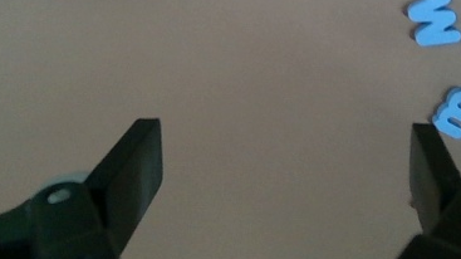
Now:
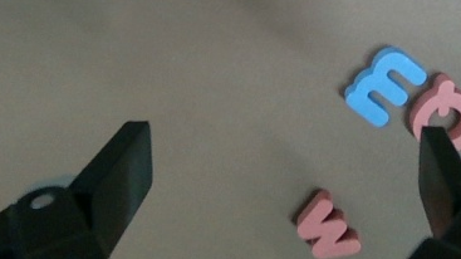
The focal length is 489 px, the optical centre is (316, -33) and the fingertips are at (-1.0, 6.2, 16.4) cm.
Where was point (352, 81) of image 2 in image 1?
[435, 112]
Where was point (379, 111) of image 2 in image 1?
[457, 129]
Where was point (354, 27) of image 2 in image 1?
[431, 78]
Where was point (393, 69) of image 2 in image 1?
out of view
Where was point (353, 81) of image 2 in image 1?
[436, 112]
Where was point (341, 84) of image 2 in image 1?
[428, 115]
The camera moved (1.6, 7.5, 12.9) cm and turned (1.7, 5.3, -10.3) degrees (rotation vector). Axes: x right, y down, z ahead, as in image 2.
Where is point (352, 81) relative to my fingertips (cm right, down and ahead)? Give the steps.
Match in image 1: (435, 112)
Lens distortion: small
With the camera's turn undone = (435, 112) rotated by (-1.7, -5.3, 10.3) degrees = (360, 140)
Disparity in y = 140 - 81 = 59 px
Pixels from centre = 140 - (-33) = 173 px
Depth = (focal length × move down - pixels from centre × move ahead) / disparity = (489 × 7.5 - 173 × 12.9) / 59 = (3667.5 - 2231.7) / 59 = 1435.8 / 59 = 24.3 cm
Right of the camera = (x - centre x) × depth / focal length = (352 - 316) × 24.3 / 489 = 1.8 cm
Down from the camera = (y - centre y) × depth / focal length = (81 - (-33)) × 24.3 / 489 = 5.7 cm
Offset = (right, down, depth) - fingertips = (1.8, 5.7, 24.3) - (-1.0, 6.2, 16.4) = (2.8, -0.5, 7.9) cm
Is that point where the fingertips would close? no
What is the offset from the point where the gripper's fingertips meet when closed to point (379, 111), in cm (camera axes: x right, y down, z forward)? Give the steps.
Match in image 1: (457, 129)
Lens distortion: small
With the camera's turn undone = (457, 129) rotated by (-1.7, -5.3, 10.3) degrees = (379, 160)
Disparity in y = 160 - 111 = 49 px
Pixels from centre = 160 - (-33) = 193 px
Depth = (focal length × move down - pixels from centre × move ahead) / disparity = (489 × 7.5 - 193 × 12.9) / 49 = (3667.5 - 2489.7) / 49 = 1177.8 / 49 = 24.0 cm
Right of the camera = (x - centre x) × depth / focal length = (379 - 316) × 24.0 / 489 = 3.1 cm
Down from the camera = (y - centre y) × depth / focal length = (111 - (-33)) × 24.0 / 489 = 7.1 cm
Offset = (right, down, depth) - fingertips = (3.1, 7.1, 24.0) - (-1.0, 6.2, 16.4) = (4.1, 0.9, 7.6) cm
Is that point where the fingertips would close? no
